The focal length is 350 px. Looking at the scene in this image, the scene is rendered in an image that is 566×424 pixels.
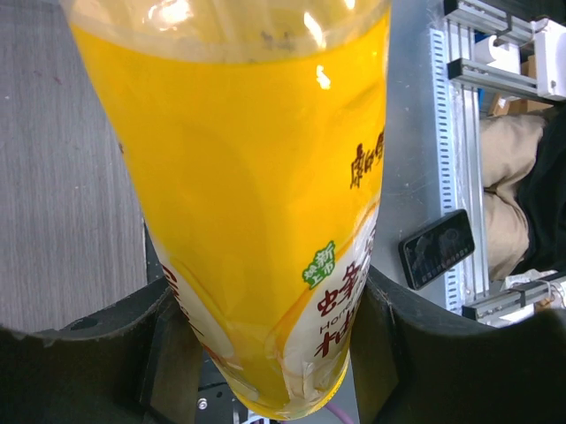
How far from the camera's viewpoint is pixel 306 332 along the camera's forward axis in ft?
0.29

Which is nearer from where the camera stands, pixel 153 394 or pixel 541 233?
pixel 153 394

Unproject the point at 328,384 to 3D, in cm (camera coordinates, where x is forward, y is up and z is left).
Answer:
(12.5, -6.2, -1.6)

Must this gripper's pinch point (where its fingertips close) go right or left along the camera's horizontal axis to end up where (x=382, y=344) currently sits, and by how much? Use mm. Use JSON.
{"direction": "right", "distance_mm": 28}

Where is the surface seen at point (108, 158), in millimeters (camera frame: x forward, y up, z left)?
(336, 54, 171)

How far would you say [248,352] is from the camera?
0.296 ft

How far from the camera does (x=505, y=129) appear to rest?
2.318ft

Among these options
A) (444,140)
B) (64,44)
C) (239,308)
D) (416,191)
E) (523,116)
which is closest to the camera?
(239,308)

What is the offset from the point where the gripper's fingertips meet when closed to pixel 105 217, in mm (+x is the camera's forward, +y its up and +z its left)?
(184, 15, 169)

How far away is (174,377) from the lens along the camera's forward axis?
0.309 feet

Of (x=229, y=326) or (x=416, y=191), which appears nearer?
(x=229, y=326)

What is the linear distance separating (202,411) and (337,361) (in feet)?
1.05

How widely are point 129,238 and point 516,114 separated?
0.81m

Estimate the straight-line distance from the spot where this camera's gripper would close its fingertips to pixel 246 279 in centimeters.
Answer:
8.0

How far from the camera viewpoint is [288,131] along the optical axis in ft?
0.18

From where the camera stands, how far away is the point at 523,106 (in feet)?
2.49

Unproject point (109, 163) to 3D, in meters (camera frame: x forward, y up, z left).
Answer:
(0.336, 0.049, 0.170)

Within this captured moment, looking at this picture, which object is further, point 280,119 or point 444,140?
point 444,140

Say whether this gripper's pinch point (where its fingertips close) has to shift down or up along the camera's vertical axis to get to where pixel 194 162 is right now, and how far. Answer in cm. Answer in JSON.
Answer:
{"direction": "up", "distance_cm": 2.6}

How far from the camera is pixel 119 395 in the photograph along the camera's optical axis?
64 millimetres

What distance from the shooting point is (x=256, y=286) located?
0.233ft

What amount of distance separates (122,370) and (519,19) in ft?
2.95

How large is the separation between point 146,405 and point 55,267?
0.968ft

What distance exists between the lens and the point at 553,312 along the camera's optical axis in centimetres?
3.7

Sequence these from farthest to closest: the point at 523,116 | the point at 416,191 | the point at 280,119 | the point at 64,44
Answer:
the point at 523,116
the point at 416,191
the point at 64,44
the point at 280,119

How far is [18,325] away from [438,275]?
1.773 ft

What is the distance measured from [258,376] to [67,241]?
0.29 metres
